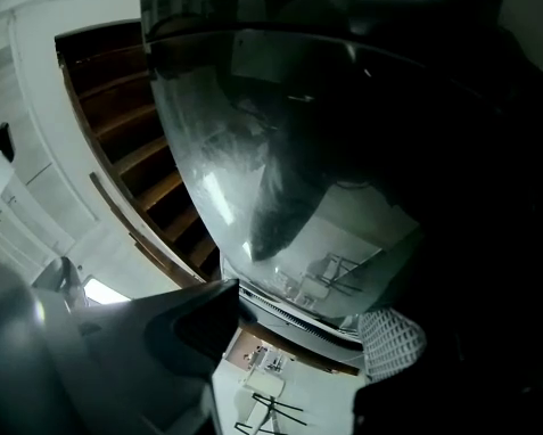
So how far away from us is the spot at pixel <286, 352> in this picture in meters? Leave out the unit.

1.23

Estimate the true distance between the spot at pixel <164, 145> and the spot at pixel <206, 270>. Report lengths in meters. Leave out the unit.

1.04

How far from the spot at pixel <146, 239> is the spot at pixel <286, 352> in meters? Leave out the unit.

1.52

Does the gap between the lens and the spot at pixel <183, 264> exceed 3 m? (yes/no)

No.

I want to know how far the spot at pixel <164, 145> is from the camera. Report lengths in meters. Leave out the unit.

1.09

